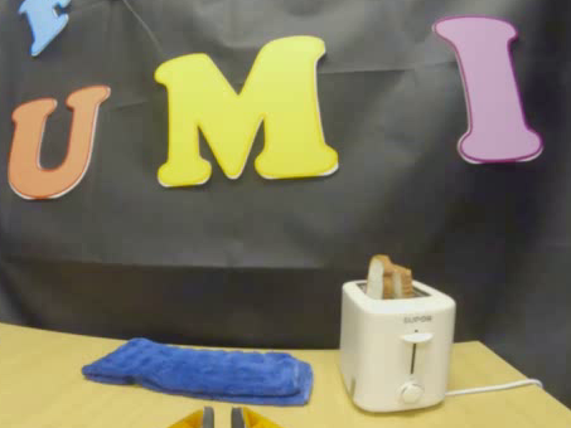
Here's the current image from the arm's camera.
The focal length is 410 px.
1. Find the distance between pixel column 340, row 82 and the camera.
about 67.9 cm
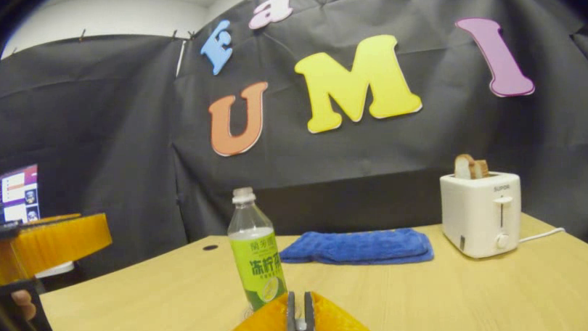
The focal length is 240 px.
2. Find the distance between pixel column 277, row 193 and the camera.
about 76.3 cm
